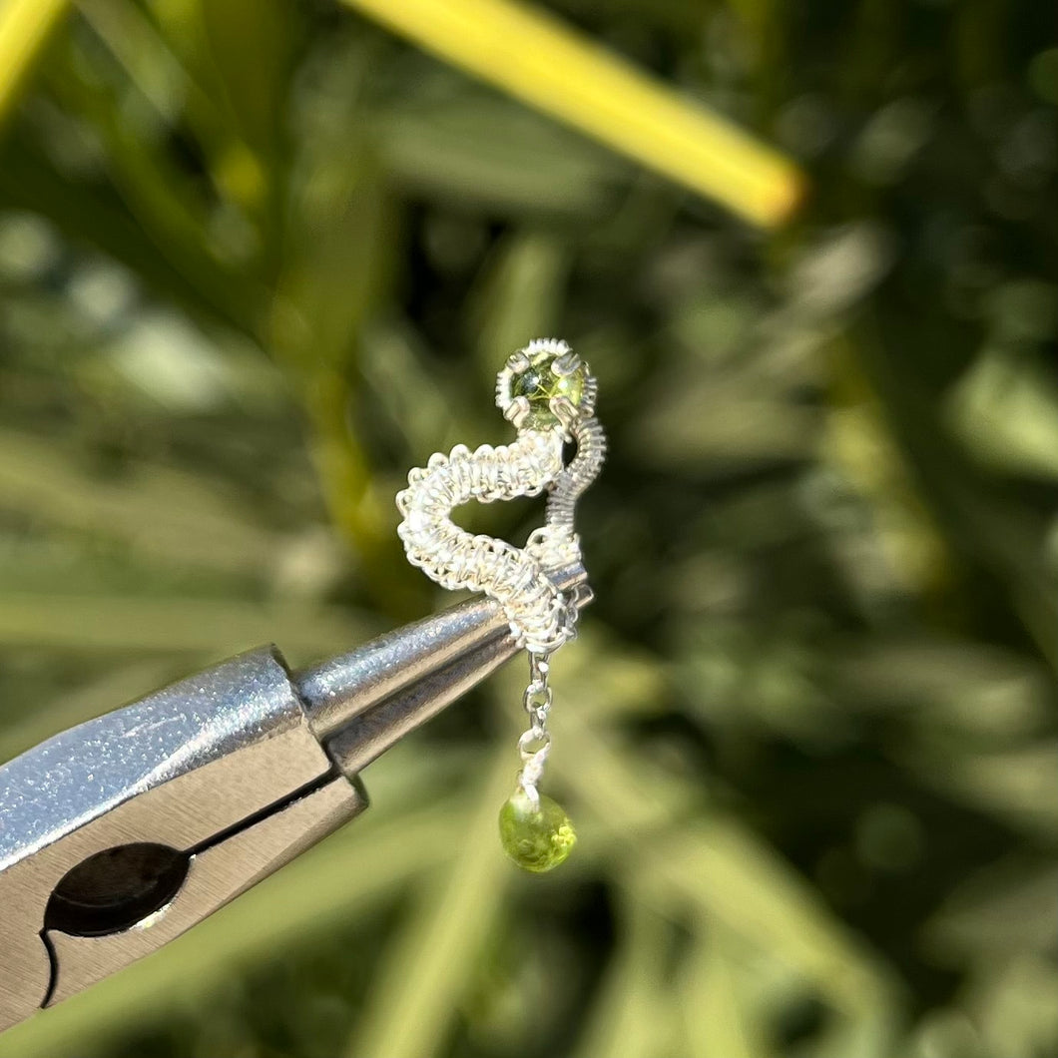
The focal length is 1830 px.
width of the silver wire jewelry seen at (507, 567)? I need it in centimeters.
0.9 centimeters

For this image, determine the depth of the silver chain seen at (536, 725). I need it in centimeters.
10.0 centimeters

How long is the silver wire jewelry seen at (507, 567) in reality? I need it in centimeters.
2.7 centimeters

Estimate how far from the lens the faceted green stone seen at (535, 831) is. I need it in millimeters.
101 millimeters

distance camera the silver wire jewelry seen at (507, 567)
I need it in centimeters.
9.3 centimeters

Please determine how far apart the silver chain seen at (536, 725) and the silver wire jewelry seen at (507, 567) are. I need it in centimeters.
1.1 centimeters

